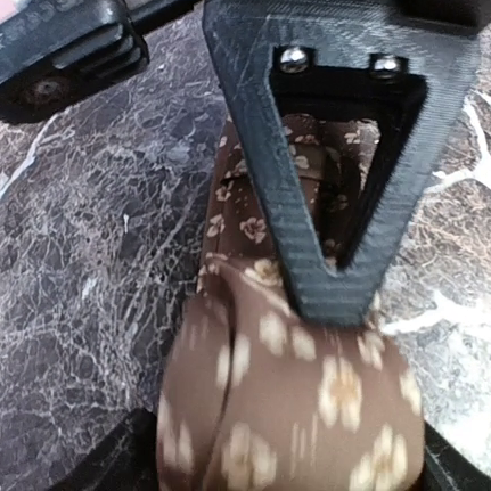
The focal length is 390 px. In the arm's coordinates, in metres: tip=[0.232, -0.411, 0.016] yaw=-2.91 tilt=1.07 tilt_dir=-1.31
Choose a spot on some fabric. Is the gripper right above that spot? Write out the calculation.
Fabric: pixel (277, 400)
Going straight down, the gripper lands at: (270, 426)
Offset right in the image ≈ 0.003 m
Offset up in the image ≈ 0.001 m
Image right, in the arm's axes = (cos(yaw), sin(yaw)) = (cos(-2.91), sin(-2.91)) = (-0.973, -0.230)
Image up, in the arm's axes = (-sin(yaw), cos(yaw)) = (0.230, -0.973)
Move = offset right × image right + offset up × image up = 0.003 × (-0.973, -0.230) + 0.001 × (0.230, -0.973) = (-0.003, -0.002) m
New position = tip + move = (0.232, -0.411) + (-0.003, -0.002) = (0.229, -0.413) m
Length of the move = √((-0.003)² + (-0.002)²) = 0.004 m
Lined up (within 0.02 m)? 0.004 < 0.02, so yes
